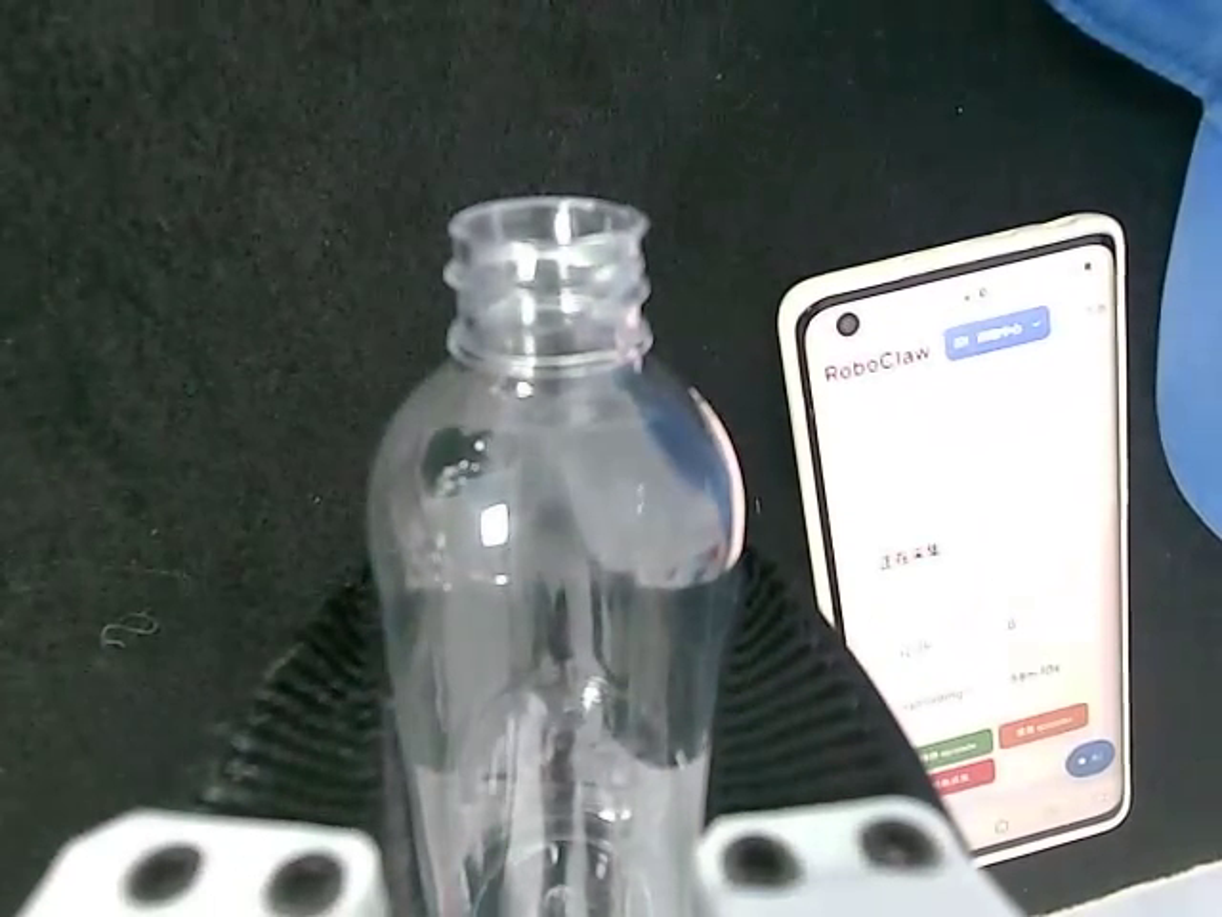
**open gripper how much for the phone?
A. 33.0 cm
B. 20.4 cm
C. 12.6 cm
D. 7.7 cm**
D

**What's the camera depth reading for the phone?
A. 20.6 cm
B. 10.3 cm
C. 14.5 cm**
A

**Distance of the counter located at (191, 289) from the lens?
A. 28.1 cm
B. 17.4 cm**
B

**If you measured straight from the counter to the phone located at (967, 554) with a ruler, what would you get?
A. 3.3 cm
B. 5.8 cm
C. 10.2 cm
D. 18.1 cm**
D

